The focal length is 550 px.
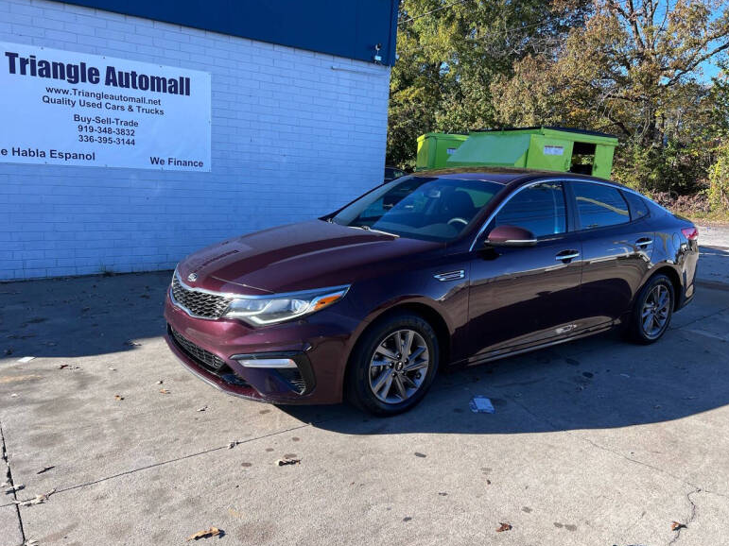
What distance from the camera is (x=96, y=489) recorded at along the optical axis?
2846 millimetres

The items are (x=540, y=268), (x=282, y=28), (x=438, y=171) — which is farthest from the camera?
(x=282, y=28)

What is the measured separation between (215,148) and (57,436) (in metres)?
5.63

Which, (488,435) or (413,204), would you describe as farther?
(413,204)

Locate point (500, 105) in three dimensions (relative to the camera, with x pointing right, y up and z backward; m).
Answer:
(5.69, 7.01, -23.14)

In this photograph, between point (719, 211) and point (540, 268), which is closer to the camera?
point (540, 268)

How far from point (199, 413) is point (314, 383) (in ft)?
3.12

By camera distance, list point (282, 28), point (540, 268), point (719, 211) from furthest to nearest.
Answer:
point (719, 211), point (282, 28), point (540, 268)

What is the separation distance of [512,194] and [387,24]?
6.31 metres

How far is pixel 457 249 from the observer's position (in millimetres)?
3852

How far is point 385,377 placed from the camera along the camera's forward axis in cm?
359

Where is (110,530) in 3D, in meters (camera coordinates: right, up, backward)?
(-1.17, -1.19, -2.55)

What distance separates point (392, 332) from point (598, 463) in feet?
4.72

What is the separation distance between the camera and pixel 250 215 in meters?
8.72

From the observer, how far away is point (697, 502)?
2.93 m

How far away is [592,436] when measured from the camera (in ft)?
11.7

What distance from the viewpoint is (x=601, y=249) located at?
4709 millimetres

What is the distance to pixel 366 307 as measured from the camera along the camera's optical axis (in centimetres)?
336

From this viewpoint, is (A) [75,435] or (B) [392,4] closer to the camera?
(A) [75,435]

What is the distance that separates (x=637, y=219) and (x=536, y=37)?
24.5m

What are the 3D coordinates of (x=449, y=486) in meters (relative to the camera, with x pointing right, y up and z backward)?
(0.46, -1.15, -2.98)

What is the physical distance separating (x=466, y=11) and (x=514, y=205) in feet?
83.6

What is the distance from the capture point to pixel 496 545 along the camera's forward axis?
2.54 metres
